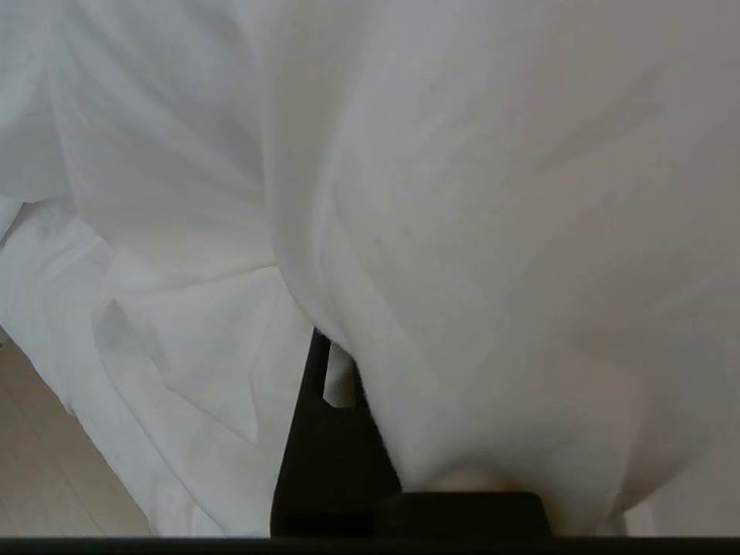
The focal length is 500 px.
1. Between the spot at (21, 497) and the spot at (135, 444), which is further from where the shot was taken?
The spot at (21, 497)
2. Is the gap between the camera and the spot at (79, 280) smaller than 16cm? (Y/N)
N
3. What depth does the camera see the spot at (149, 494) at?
29.9cm
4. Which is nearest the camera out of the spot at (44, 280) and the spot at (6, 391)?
The spot at (44, 280)
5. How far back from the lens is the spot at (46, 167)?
36.1cm
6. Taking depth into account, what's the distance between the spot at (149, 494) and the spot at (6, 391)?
148.9cm
